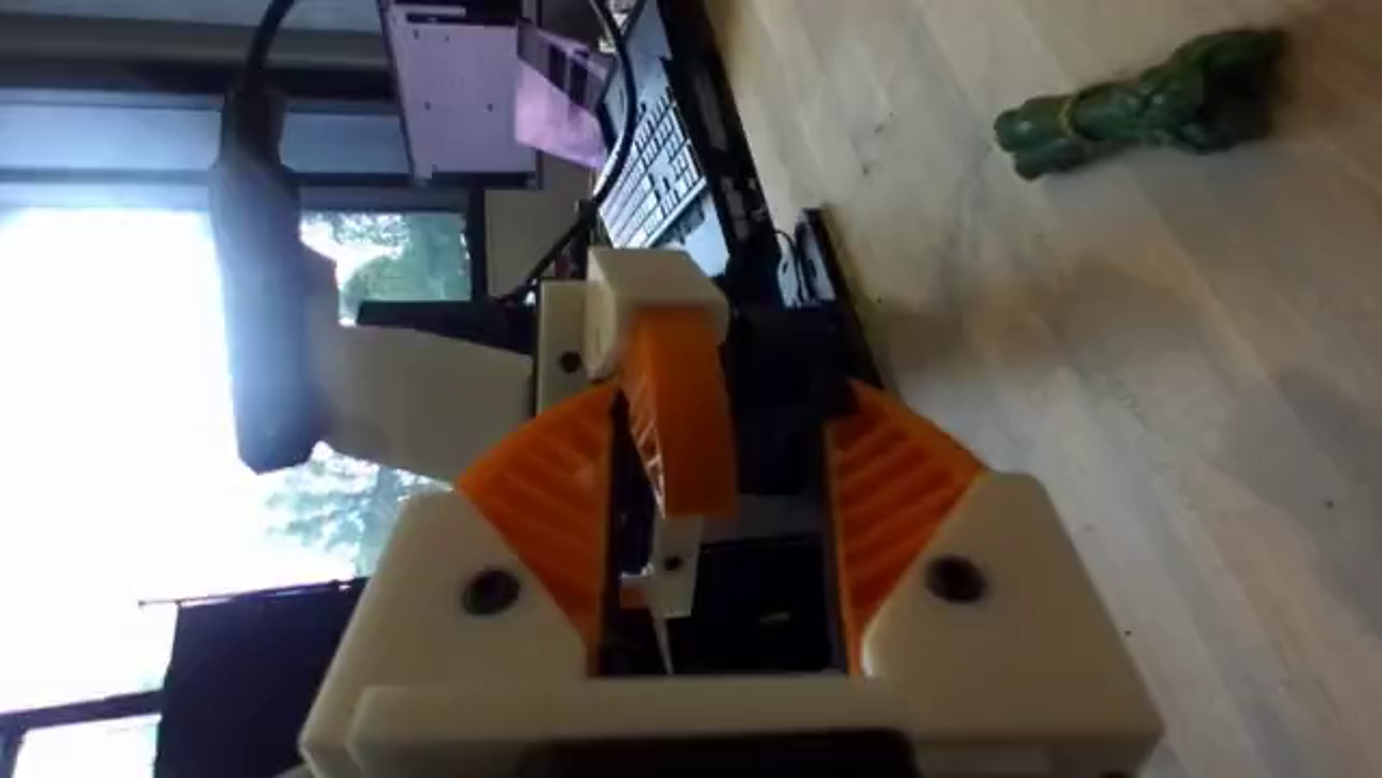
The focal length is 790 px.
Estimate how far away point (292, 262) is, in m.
0.300
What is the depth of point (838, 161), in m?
0.505
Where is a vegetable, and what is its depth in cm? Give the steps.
Position in the image: (1134, 109)
Opposite edges: (1009, 155), (1279, 72)
Size in pixels = sqrt((1279 - 1009)^2 + (155 - 72)^2) = 282 px
Actual size: about 9.1 cm
Depth = focal length * actual size / size in pixels = 790 * 9.1 / 282 = 25.5 cm
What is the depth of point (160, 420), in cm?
254.6
